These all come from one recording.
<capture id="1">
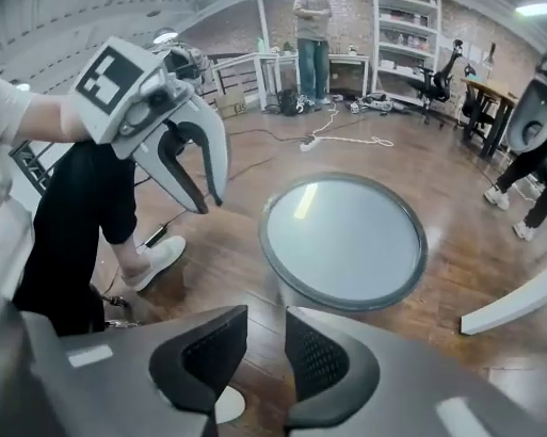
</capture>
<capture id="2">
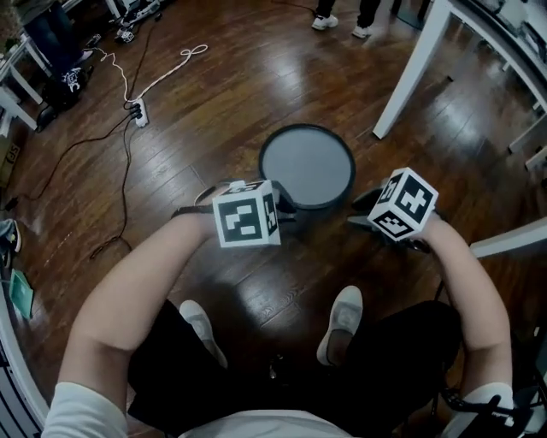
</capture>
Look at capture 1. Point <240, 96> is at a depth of 70 inches.
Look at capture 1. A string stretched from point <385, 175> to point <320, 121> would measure 35 inches.
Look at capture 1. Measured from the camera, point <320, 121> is 51 inches away.
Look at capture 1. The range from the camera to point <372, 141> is 39 inches.
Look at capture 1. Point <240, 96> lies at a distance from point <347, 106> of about 51 inches.
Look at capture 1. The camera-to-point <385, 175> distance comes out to 28 inches.
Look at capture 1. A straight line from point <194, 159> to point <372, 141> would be 49 inches long.
